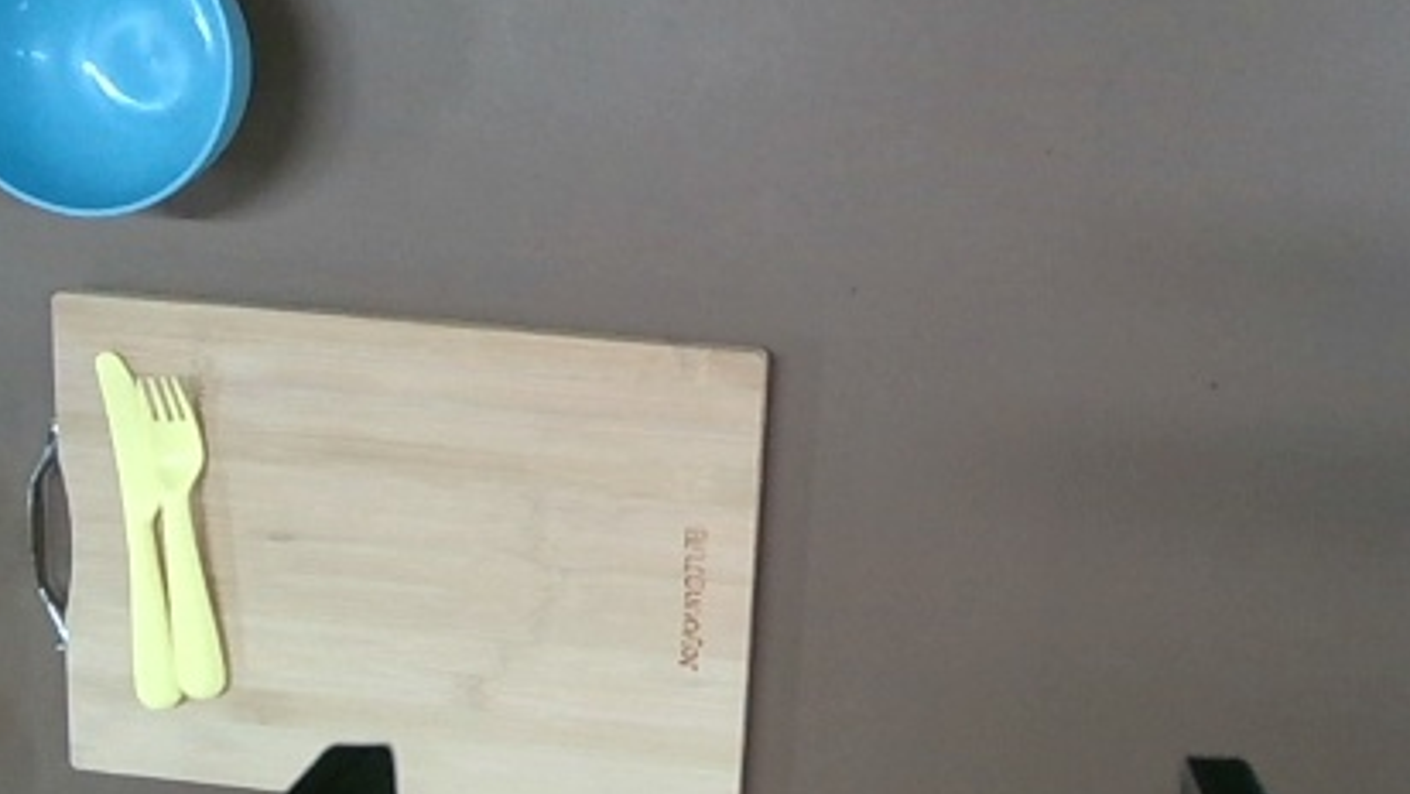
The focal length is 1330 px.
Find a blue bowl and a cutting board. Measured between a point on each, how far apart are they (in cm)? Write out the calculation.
Blue bowl: pixel (83, 39), depth ≈ 57.3 cm
Cutting board: pixel (477, 535), depth ≈ 61.1 cm
Offset in the image plane ≈ 27.4 cm
Depth offset = 61.1 - 57.3 = 3.8 cm
Total distance = √(offset in the image plane² + depth offset²) = √(27.4² + 3.8²) = 27.7 cm
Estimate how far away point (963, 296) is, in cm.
59.4
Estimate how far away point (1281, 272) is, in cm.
58.6
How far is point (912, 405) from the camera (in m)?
0.604
